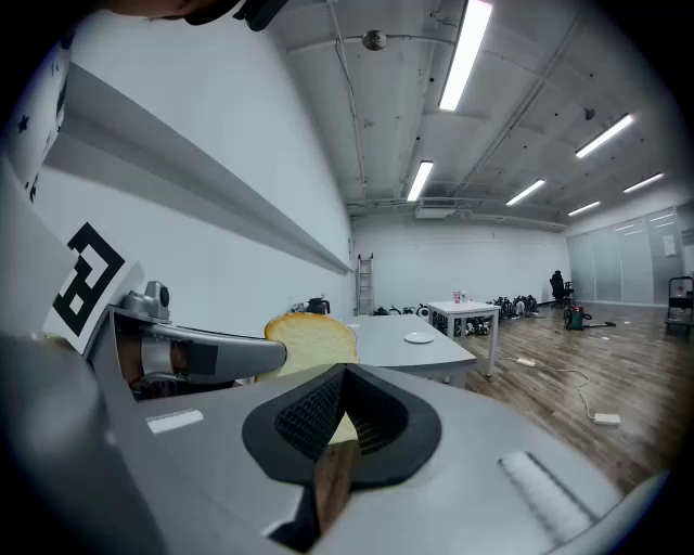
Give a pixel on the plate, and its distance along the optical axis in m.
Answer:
[418, 338], 0.756 m

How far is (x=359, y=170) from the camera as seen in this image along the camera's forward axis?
256.9cm

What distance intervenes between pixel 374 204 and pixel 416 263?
182.4cm

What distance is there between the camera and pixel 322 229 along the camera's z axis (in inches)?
66.12

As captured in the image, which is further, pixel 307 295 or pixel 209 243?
pixel 307 295

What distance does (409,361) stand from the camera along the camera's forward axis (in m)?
0.549

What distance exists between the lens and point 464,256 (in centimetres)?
375.2

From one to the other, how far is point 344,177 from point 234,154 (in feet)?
8.736

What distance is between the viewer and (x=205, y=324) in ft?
1.570

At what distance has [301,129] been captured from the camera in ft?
3.641

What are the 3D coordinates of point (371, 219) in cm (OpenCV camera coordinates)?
(64.7, -163.0, 435.1)

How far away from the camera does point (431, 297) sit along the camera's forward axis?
3.845m

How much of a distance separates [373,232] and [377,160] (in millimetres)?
2017

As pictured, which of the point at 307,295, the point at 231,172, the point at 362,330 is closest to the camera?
the point at 231,172

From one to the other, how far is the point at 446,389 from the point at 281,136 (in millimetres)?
1295

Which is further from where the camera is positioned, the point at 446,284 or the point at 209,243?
the point at 446,284

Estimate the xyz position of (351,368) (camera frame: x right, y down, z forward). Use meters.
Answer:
(0.003, 0.059, 0.100)

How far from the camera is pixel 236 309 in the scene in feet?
2.156

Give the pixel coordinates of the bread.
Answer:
(312, 340)
